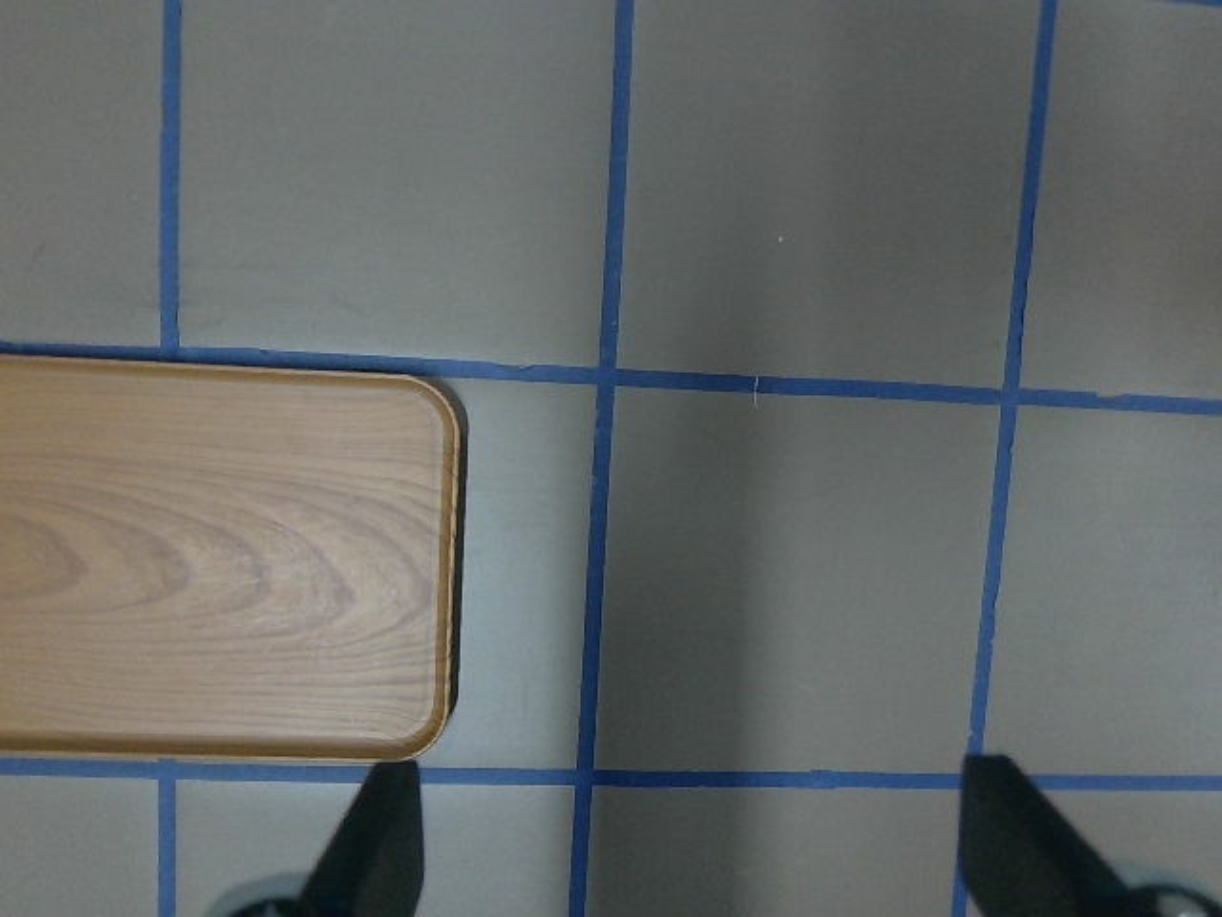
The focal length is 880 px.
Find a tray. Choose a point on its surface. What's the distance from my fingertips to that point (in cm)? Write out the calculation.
Where the fingertips would meet: at (684, 778), depth ≈ 16.0 cm
Tray: at (231, 539), depth ≈ 50.1 cm
Ahead = object depth - fingertip depth = 50.1 - 16.0 = 34.1 cm
Right of the fingertips ≈ -23.2 cm
Down from the fingertips ≈ -1.2 cm
Straight-line distance = √(ahead² + right² + down²) = √(34.1² + (-23.2)² + (-1.2)²) = 41.3 cm
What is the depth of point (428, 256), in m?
0.50
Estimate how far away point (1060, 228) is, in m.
0.52
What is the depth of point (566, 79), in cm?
49.2
